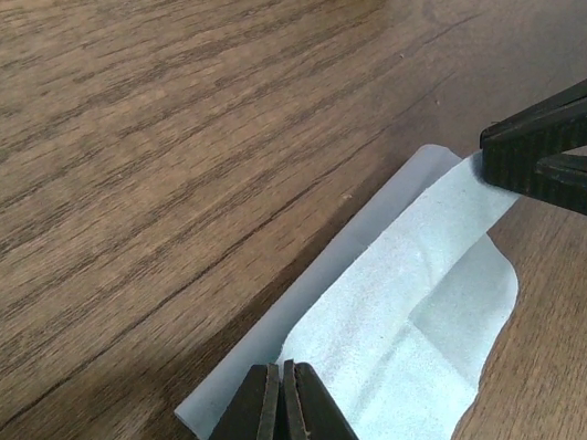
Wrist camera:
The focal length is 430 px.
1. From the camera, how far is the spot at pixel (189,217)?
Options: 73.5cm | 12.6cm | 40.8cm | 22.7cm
12.6cm
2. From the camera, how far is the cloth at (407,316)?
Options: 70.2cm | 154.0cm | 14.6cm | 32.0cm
14.6cm
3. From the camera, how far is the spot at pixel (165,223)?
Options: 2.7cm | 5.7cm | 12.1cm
12.1cm
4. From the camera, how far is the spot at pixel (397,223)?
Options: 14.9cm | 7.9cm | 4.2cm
14.9cm
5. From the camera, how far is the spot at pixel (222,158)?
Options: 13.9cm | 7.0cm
13.9cm
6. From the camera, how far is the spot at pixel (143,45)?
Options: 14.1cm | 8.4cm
14.1cm
